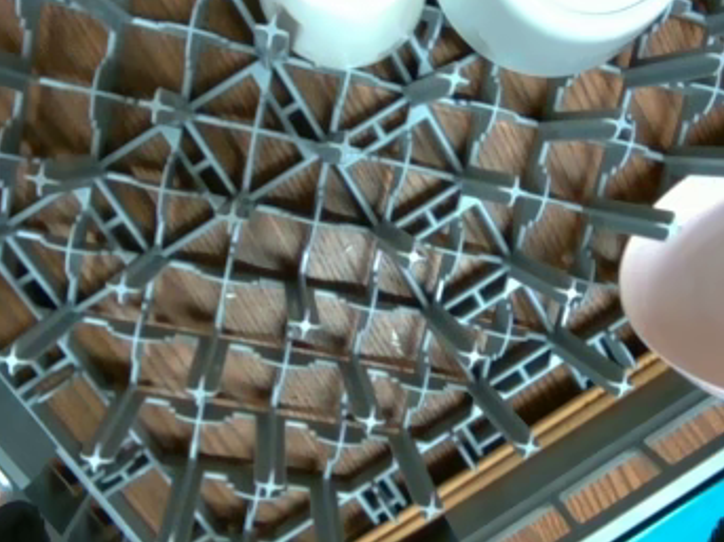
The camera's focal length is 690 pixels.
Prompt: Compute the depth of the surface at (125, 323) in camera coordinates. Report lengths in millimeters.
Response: 356mm

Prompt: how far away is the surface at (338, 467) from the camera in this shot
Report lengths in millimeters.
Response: 385mm

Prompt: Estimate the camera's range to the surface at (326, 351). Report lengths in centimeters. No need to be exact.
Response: 38cm

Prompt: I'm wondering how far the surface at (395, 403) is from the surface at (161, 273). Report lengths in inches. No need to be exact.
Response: 6in

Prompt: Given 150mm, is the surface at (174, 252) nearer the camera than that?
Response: no

